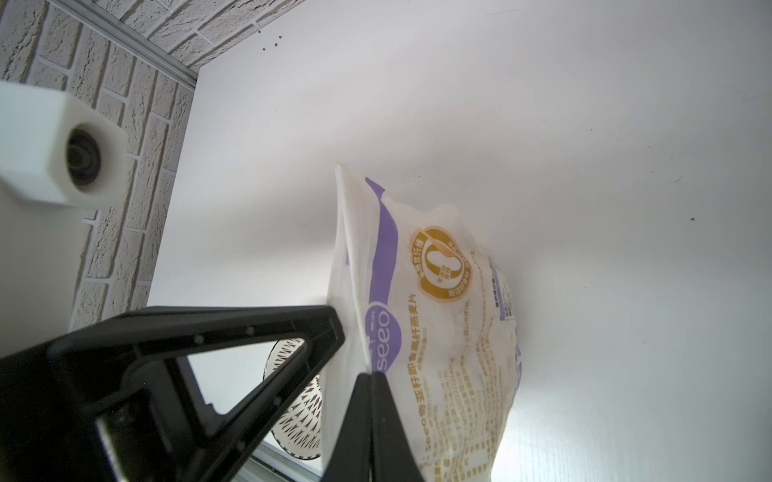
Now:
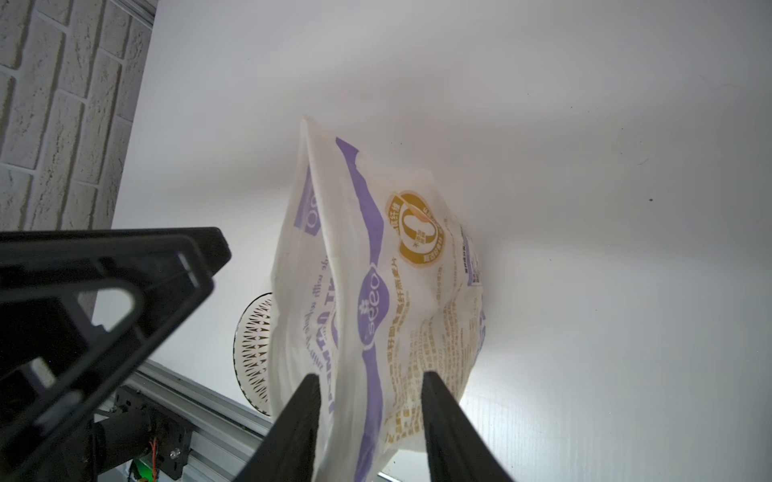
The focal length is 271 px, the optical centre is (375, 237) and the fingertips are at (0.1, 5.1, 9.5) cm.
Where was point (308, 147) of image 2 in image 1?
[341, 191]
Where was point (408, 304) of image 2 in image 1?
[425, 340]
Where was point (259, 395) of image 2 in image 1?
[295, 443]
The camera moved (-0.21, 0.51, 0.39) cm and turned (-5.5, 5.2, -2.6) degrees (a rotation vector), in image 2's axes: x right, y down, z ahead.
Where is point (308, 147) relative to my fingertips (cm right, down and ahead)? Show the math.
In image 1: (341, 191)
Lens distortion: small, but non-square pixels can throw off triangulation
Depth by eye ≈ 11.5 cm
Right of the camera ≈ -2.8 cm
Down from the camera ≈ -3.5 cm
Offset = (right, down, depth) − fingertips = (-2.8, -3.5, 11.5) − (0.1, 5.1, 9.5) = (-2.9, -8.6, 2.0) cm
Between the fingers? no
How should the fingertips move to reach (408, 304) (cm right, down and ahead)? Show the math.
In image 1: (425, 340)
Lens distortion: small, but non-square pixels can throw off triangulation
Depth by eye ≈ 13.4 cm
Right of the camera ≈ 1.7 cm
Down from the camera ≈ 3.1 cm
Offset = (right, down, depth) − fingertips = (1.7, 3.1, 13.4) − (0.1, 5.1, 9.5) = (1.6, -2.0, 3.9) cm
Between the fingers? no
